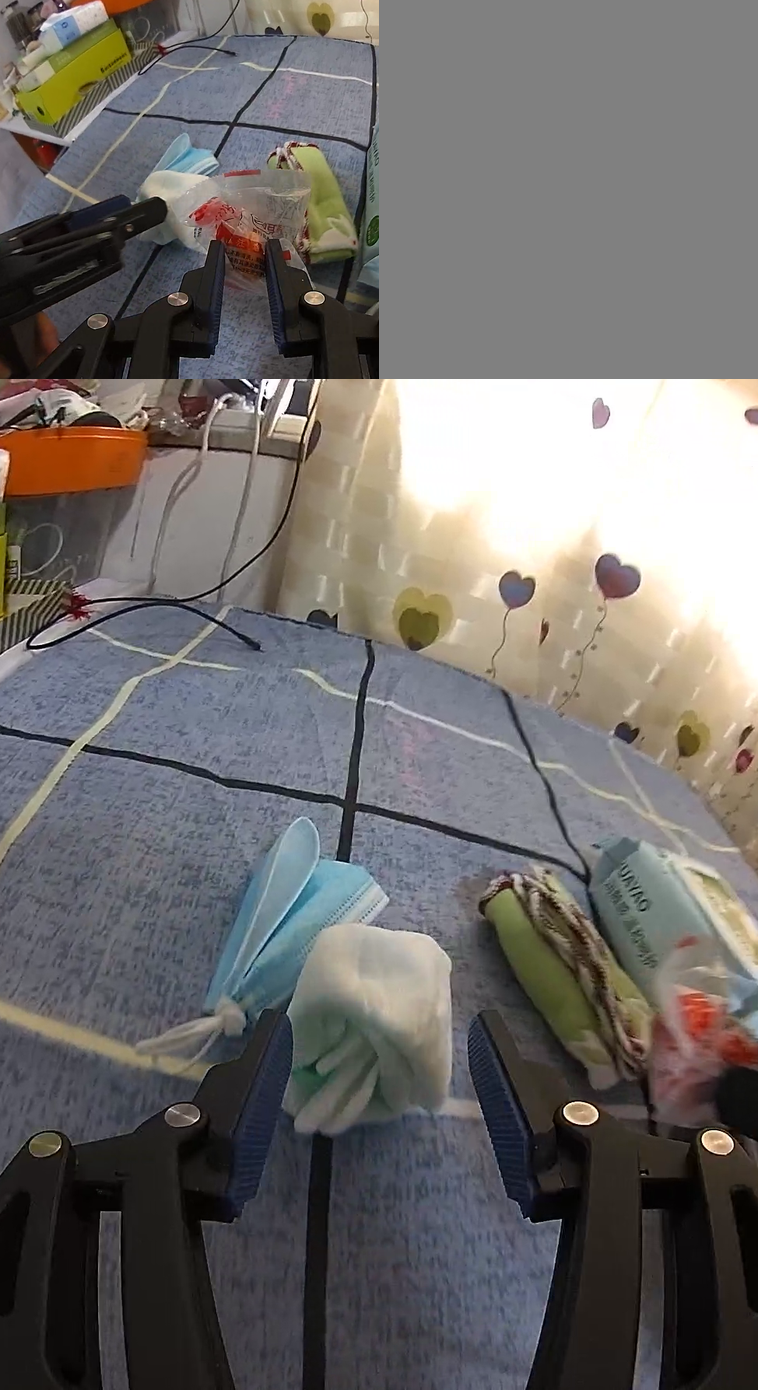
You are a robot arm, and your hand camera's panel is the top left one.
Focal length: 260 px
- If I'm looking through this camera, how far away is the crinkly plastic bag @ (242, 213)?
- Maybe 5.0 inches.
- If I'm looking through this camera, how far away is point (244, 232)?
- Maybe 4.8 inches.
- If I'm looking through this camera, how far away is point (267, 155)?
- Maybe 10.8 inches.
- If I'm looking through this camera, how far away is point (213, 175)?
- Maybe 10.9 inches.
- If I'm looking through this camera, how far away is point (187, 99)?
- Maybe 15.4 inches.
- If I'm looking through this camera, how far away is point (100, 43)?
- Maybe 20.6 inches.
